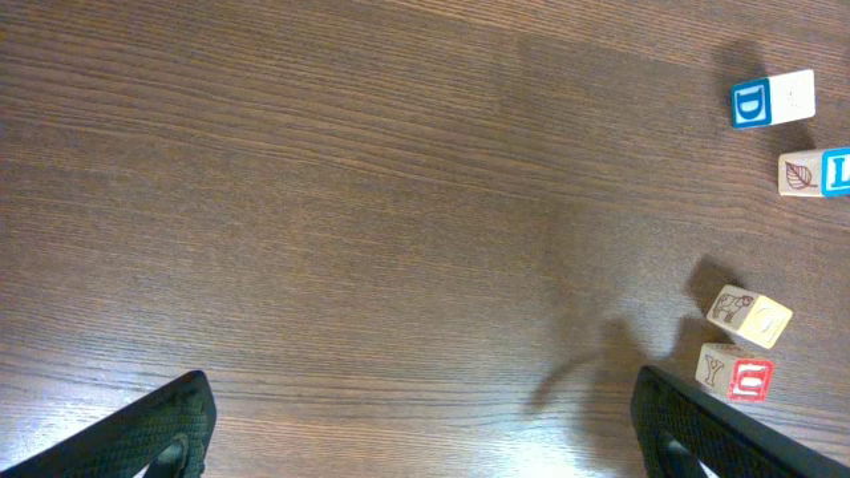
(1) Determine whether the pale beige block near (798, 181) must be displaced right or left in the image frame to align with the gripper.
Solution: left
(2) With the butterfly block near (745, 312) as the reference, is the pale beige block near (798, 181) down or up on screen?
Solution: up
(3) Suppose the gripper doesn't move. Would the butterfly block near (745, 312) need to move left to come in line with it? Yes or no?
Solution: yes
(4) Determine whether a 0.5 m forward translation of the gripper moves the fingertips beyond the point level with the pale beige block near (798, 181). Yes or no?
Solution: yes
